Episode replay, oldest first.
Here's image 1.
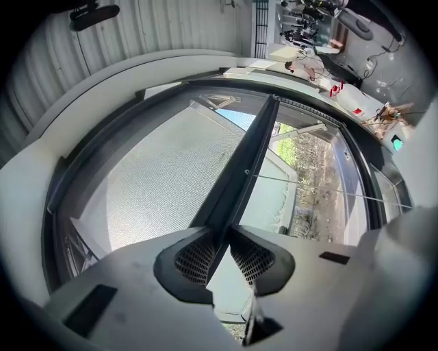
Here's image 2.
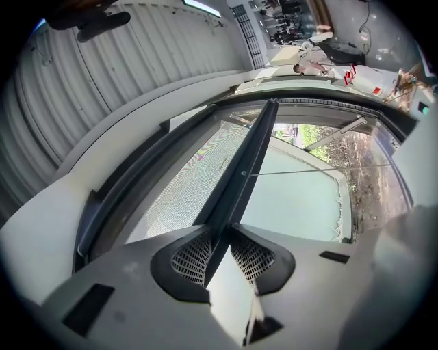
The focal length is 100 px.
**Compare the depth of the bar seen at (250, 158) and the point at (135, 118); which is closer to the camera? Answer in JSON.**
{"value": "bar seen at (250, 158)"}

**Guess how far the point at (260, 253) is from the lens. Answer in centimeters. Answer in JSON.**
{"value_cm": 6}

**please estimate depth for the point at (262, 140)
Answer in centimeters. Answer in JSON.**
{"value_cm": 16}

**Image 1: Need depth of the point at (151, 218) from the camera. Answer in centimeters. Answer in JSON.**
{"value_cm": 29}

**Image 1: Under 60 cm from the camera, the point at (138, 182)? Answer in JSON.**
{"value": true}

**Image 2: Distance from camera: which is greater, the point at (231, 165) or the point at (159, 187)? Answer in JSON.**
{"value": "point at (159, 187)"}

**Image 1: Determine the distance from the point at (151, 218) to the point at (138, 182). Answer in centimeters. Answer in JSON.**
{"value_cm": 14}

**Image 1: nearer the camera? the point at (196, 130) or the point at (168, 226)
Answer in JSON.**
{"value": "point at (168, 226)"}

